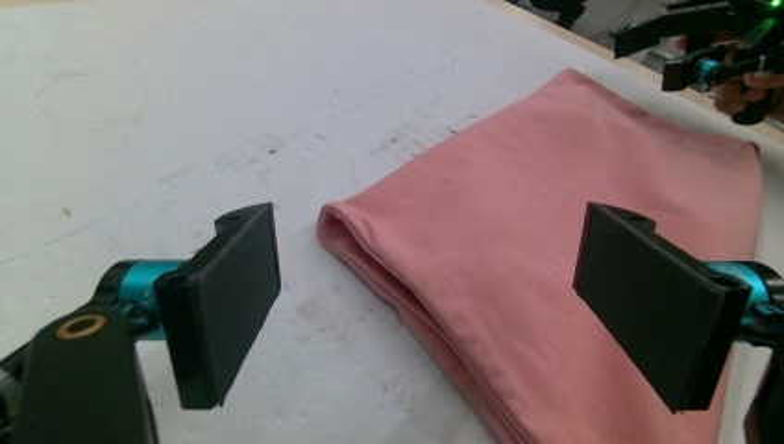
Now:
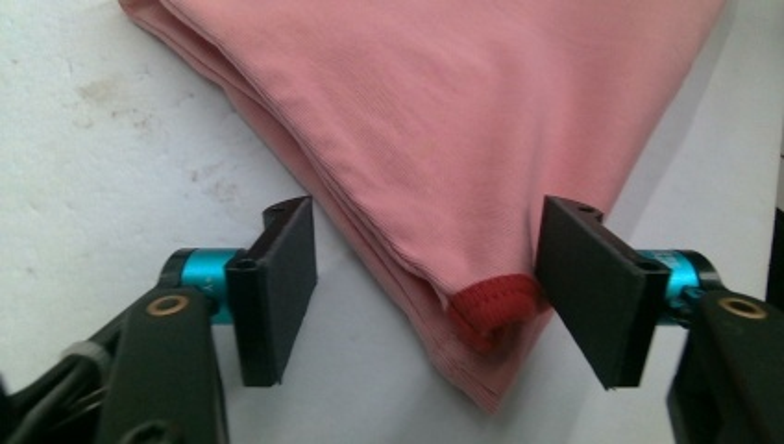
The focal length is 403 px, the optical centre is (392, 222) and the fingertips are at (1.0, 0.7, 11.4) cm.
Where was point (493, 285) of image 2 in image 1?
out of view
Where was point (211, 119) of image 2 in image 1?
[388, 333]
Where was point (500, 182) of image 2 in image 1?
[633, 406]
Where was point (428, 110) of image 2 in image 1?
[557, 332]
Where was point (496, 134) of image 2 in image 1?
[614, 355]
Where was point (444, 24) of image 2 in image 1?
[553, 249]
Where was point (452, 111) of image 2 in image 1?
[574, 333]
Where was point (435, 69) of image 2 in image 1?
[552, 293]
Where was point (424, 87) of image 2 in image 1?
[548, 312]
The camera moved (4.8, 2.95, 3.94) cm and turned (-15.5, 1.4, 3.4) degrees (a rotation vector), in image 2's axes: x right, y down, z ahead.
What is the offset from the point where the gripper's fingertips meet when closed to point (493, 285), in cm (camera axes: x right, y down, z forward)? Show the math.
Match in image 1: out of view, so can't triangulate
Depth by eye ~ 8.3 cm
Right of the camera = (x - centre x) * depth / focal length = (493 - 392) * 8.3 / 403 = 2.1 cm
Down from the camera = (y - centre y) * depth / focal length = (285 - 222) * 8.3 / 403 = 1.3 cm
Offset = (right, down, depth) - fingertips = (2.1, 1.3, 8.3) - (1.0, 0.7, 11.4) = (1.1, 0.6, -3.1) cm
Between the fingers? maybe
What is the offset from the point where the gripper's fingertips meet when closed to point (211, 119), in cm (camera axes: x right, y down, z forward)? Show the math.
Match in image 1: (388, 333)
Lens distortion: small
With the camera's turn undone = (388, 333) rotated by (15.5, -1.4, -3.4) degrees = (382, 222)
Shift in x = 382 - 211 = 171 px
Pixels from centre = 382 - 392 = -10 px
Depth = (focal length * move right - pixels from centre * move ahead) / shift = (403 * 4.8 - (-10) * 3.94) / 171 = (1934.4 - (-39.4)) / 171 = 1973.8 / 171 = 11.5 cm
Right of the camera = (x - centre x) * depth / focal length = (211 - 392) * 11.5 / 403 = -5.2 cm
Down from the camera = (y - centre y) * depth / focal length = (119 - 222) * 11.5 / 403 = -2.9 cm
Offset = (right, down, depth) - fingertips = (-5.2, -2.9, 11.5) - (1.0, 0.7, 11.4) = (-6.2, -3.6, 0.1) cm
Between the fingers? no
